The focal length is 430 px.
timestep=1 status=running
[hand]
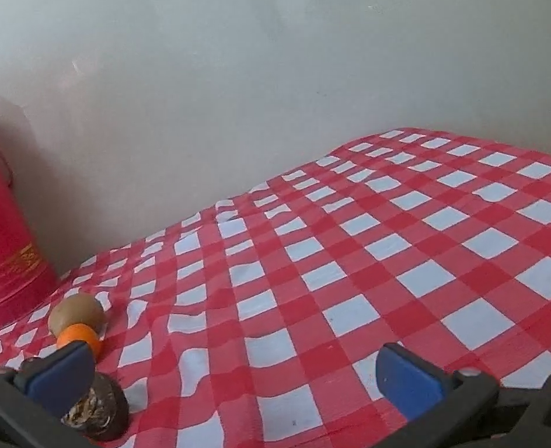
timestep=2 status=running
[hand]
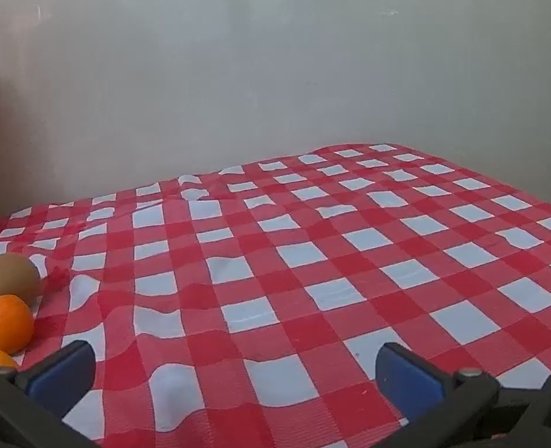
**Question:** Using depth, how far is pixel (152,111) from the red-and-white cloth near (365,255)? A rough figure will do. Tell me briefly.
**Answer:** approx 36 cm

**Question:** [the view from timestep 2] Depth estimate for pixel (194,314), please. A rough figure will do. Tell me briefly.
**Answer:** 26 cm from the camera.

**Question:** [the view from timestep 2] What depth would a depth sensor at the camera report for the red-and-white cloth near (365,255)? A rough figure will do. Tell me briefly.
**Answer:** 32 cm.

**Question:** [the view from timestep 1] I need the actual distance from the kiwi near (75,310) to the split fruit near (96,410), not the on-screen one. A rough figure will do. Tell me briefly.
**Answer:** Straight line: 16 cm.

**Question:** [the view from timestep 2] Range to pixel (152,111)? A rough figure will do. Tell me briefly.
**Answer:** Somewhere near 54 cm.

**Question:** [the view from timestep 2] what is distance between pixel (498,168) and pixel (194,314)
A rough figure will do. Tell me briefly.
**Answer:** About 69 cm.

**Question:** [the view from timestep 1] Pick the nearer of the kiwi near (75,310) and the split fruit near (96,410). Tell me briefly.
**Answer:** Going with the split fruit.

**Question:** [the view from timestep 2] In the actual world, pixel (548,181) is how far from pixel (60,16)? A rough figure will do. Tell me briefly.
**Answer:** Straight line: 93 cm.

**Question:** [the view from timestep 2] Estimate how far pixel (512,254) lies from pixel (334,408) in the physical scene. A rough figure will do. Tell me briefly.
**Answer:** It comes to 20 cm.

